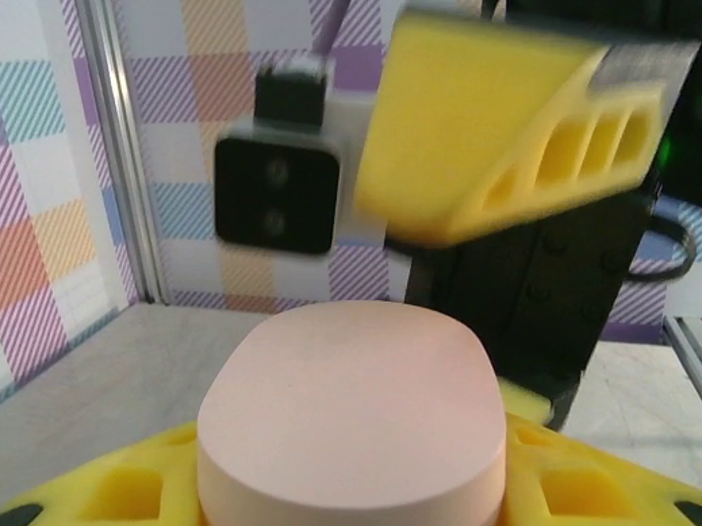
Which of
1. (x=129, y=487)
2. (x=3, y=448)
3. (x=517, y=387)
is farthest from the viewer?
(x=3, y=448)

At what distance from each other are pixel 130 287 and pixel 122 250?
0.06m

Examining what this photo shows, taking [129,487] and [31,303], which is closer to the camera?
[129,487]

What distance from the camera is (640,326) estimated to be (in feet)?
2.22

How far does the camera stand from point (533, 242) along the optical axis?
0.14 meters

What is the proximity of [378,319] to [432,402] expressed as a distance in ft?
0.09

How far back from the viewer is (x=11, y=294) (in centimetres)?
61.5

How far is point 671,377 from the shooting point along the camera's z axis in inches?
21.66

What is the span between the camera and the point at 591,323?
143mm

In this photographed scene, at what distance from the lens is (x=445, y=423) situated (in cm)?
6.3

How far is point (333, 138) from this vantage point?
0.17 metres

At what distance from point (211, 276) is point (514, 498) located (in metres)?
0.80

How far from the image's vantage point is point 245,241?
7.02 inches

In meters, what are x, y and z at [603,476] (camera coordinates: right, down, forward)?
(0.032, 0.027, 0.067)

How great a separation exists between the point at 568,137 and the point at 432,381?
0.04 metres

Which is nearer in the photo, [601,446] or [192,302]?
[601,446]

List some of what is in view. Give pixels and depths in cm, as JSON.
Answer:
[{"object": "case", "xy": [352, 423], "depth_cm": 6.2}]

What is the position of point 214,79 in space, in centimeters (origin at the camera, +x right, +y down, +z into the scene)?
(-18.4, -24.8, 70.6)
